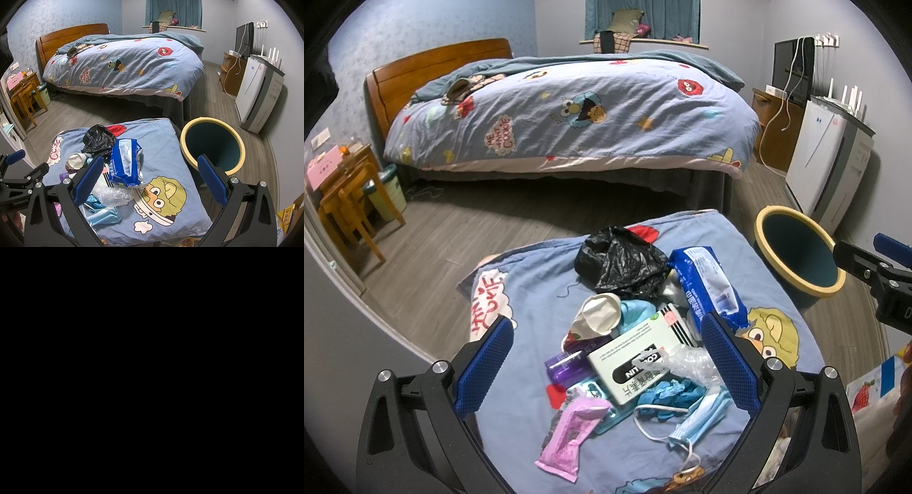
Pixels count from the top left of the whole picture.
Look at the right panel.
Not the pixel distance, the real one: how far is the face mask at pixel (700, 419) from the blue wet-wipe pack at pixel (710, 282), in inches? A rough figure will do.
around 7 inches
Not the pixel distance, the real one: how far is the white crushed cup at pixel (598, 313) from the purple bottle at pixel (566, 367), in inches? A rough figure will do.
around 3 inches
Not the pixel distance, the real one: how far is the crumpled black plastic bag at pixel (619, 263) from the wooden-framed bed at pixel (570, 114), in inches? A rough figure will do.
around 21 inches
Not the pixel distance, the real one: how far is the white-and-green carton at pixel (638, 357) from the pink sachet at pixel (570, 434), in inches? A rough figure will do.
around 5 inches
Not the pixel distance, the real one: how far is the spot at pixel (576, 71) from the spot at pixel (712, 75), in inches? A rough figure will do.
around 18 inches
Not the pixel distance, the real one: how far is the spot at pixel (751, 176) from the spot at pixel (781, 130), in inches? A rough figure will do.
around 17 inches
